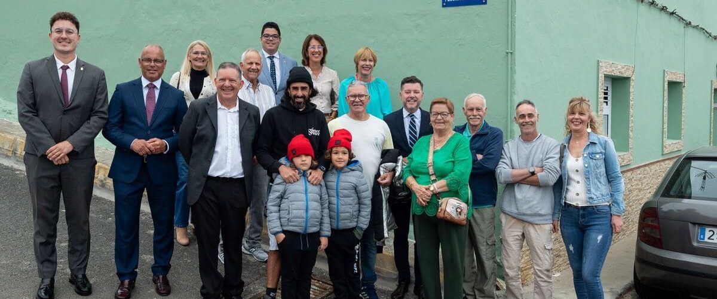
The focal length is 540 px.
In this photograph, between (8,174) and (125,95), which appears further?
(8,174)

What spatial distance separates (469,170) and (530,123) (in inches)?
27.0

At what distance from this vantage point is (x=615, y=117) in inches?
315

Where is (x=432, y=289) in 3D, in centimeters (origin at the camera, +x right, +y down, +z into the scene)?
(60, 114, 439)

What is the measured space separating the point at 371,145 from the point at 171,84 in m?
2.17

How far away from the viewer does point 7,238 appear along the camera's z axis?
5.39 metres

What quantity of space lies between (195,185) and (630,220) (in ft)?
22.3

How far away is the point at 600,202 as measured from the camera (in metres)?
4.12

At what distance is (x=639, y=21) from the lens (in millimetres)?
8211

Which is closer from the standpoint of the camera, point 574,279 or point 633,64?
point 574,279

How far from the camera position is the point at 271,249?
4.36m

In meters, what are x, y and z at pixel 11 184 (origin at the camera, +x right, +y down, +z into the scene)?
(-4.49, 0.45, 6.95)

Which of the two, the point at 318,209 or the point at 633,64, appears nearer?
the point at 318,209

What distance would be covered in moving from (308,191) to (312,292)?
4.75 ft

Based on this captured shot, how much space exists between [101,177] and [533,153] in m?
5.57

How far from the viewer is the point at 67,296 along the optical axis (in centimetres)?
436

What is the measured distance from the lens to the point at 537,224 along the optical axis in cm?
439

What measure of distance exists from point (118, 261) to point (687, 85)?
10512mm

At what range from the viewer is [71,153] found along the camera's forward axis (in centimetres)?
424

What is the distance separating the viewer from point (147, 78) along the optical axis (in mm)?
4484

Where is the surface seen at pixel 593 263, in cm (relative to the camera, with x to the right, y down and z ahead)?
(180, 87, 411)
